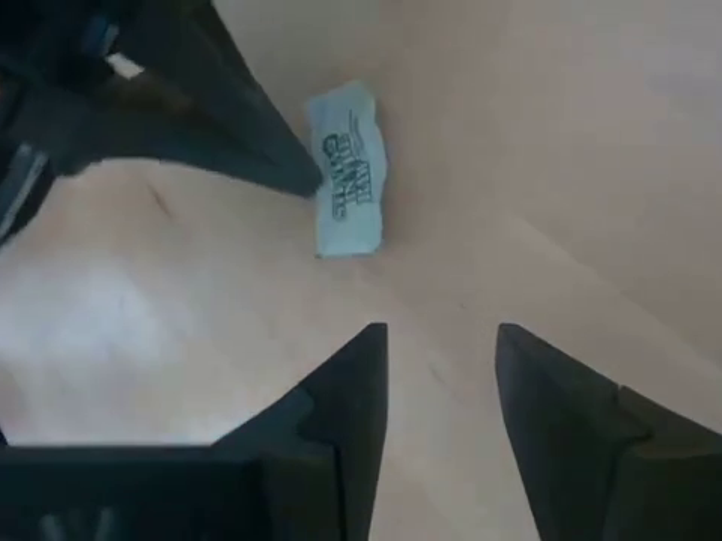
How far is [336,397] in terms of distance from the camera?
70mm

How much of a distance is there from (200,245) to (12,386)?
21.5 centimetres

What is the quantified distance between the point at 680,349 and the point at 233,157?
0.469 ft

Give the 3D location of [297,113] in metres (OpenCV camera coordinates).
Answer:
(-0.024, -0.061, 0.192)

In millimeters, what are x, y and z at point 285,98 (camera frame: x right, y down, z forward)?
(-30, -68, 196)

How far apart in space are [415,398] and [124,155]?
0.122m

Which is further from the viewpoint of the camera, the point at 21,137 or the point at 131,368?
the point at 131,368

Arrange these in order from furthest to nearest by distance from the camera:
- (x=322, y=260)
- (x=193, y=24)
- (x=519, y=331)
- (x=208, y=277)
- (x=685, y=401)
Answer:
(x=208, y=277) > (x=322, y=260) > (x=193, y=24) > (x=685, y=401) > (x=519, y=331)

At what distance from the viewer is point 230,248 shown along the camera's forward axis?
0.216 meters

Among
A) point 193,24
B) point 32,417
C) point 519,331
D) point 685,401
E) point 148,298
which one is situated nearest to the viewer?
point 519,331

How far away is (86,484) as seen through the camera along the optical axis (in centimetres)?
3.5

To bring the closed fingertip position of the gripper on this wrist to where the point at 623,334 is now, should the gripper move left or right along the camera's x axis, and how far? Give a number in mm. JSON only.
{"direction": "right", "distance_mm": 51}

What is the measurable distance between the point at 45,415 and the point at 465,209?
30.2 cm

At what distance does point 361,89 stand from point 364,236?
52mm

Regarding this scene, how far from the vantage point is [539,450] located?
0.267 ft

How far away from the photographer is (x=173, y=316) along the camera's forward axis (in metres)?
0.241

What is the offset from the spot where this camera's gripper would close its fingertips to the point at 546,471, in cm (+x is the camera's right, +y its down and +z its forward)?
(1.1, 1.5, -3.0)

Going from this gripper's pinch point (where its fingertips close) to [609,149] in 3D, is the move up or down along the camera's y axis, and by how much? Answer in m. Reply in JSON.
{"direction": "up", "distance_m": 0.052}

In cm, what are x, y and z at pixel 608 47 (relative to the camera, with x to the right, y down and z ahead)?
(6.7, -6.1, 12.7)

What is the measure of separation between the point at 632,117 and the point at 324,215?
0.107 m

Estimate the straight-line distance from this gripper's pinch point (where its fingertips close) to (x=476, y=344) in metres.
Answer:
0.047

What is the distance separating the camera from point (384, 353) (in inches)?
3.62

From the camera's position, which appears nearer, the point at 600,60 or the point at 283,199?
the point at 600,60

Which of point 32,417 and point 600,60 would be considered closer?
point 600,60

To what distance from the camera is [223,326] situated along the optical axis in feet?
0.723

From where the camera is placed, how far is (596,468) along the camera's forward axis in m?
0.062

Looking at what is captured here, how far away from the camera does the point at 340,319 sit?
0.183m
